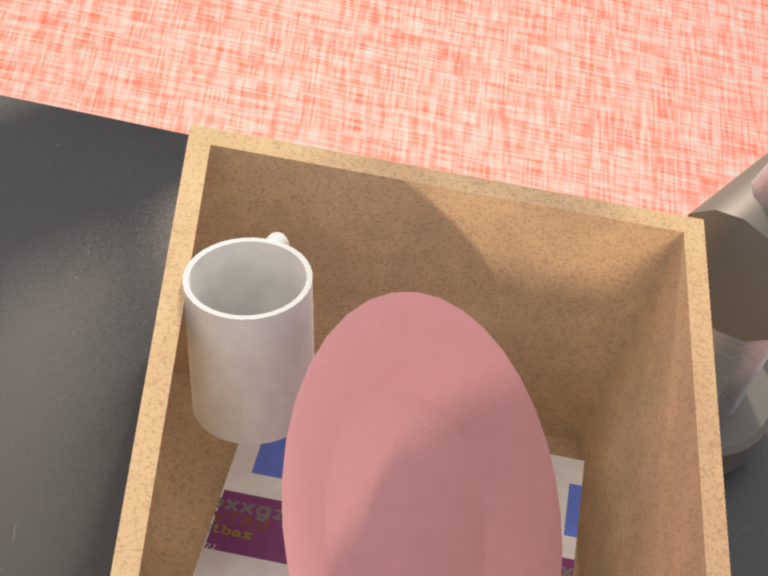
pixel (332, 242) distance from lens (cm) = 105.0
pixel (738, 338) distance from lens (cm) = 108.4
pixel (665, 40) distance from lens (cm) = 242.6
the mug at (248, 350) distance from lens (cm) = 91.5
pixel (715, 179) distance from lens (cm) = 227.7
